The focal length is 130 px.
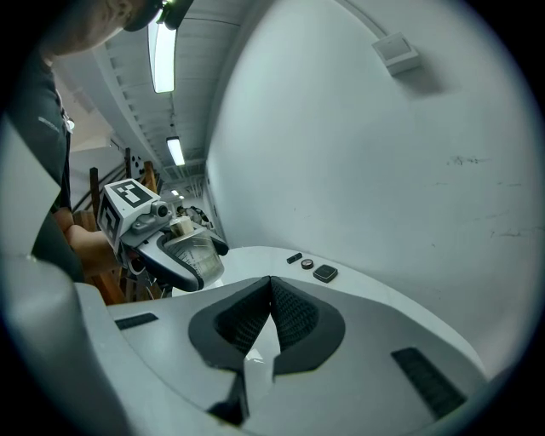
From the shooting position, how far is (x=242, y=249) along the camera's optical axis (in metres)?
0.84

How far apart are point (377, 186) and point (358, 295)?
0.30m

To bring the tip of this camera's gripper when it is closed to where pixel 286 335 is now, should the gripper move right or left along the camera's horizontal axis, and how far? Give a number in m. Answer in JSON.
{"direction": "right", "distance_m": 0.018}

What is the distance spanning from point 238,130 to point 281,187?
64.8 cm

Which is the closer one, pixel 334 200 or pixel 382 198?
pixel 382 198

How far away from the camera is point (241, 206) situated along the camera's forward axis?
125.6 cm

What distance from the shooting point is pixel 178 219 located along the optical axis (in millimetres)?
161

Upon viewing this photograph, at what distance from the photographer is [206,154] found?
7.966 ft

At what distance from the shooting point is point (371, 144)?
0.845 ft

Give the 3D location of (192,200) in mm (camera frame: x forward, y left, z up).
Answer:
(3903, 2707, 525)

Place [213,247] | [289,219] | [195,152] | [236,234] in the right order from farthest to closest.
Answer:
1. [195,152]
2. [236,234]
3. [289,219]
4. [213,247]

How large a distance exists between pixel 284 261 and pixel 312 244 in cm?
15.1

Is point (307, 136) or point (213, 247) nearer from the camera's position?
point (213, 247)

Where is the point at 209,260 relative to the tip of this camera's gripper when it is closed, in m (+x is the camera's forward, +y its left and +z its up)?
(0.053, 0.079, -0.007)

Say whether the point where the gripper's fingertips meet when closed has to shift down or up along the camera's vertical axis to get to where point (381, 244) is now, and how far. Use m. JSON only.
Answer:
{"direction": "down", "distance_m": 0.030}

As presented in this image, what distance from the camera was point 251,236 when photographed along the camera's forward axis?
1.23 m

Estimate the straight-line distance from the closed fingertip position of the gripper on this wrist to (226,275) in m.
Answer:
0.54

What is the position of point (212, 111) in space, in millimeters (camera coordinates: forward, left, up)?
(1404, 838, 1467)

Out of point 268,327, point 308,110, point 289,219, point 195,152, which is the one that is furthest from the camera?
point 195,152

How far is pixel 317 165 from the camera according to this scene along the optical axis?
16.76 inches

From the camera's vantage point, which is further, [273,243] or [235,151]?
[235,151]

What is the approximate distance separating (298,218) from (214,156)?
6.155 feet

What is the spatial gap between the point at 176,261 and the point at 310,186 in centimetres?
47.0

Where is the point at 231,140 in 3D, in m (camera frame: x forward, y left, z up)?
(1.048, 0.378, 0.697)

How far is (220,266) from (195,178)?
419.0 cm

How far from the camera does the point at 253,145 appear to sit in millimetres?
755

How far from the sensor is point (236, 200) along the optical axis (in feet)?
4.43
